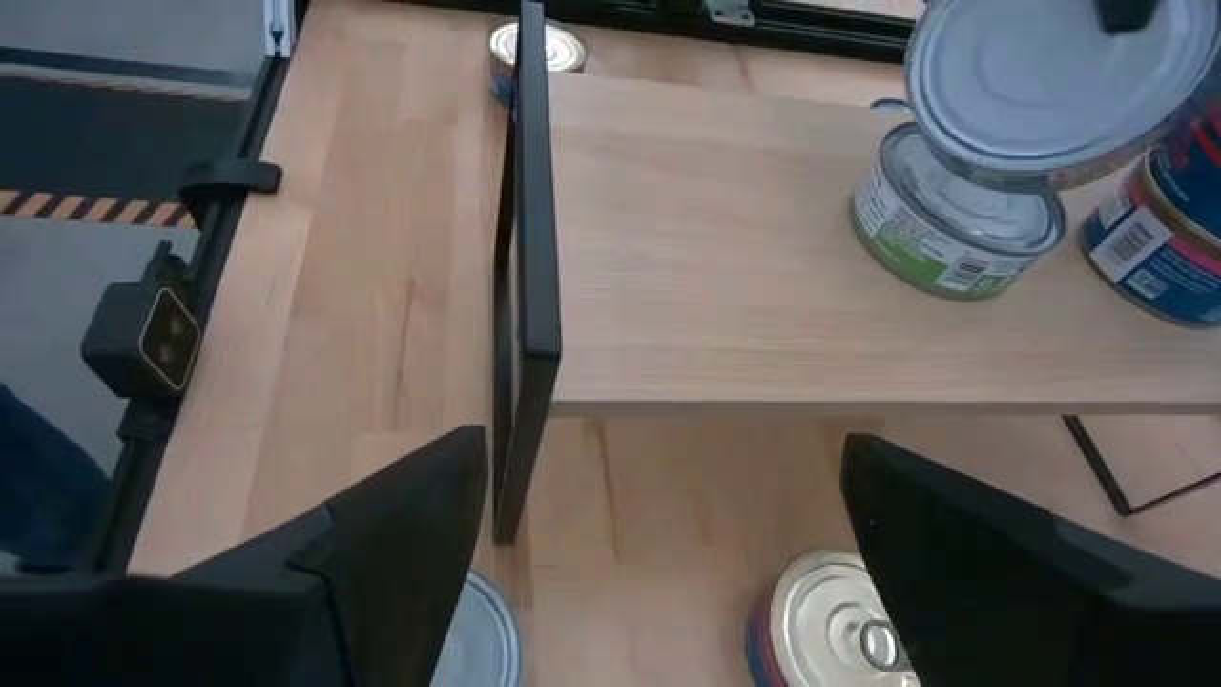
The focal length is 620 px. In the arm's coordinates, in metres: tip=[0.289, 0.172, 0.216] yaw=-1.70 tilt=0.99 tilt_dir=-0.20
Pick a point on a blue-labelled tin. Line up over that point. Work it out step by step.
Blue-labelled tin: pixel (1151, 250)
Where the gripper would land: (583, 664)
Gap right in the image ≈ 0.243 m
Gap up in the image ≈ 0.150 m
Image right, in the arm's axes = (cos(yaw), sin(yaw)) = (cos(-1.70), sin(-1.70)) = (-0.129, -0.992)
Image up, in the arm's axes = (-sin(yaw), cos(yaw)) = (0.992, -0.129)
Move = gap right × image right + gap up × image up = 0.243 × (-0.129, -0.992) + 0.150 × (0.992, -0.129) = (0.117, -0.260) m
Target = tip + move = (0.289, 0.172) + (0.117, -0.260) = (0.406, -0.088) m
Distance to move = √(0.117² + (-0.260)²) = 0.285 m
Lined up to begin with (within 0.02 m)? 0.285 ≥ 0.02, so no
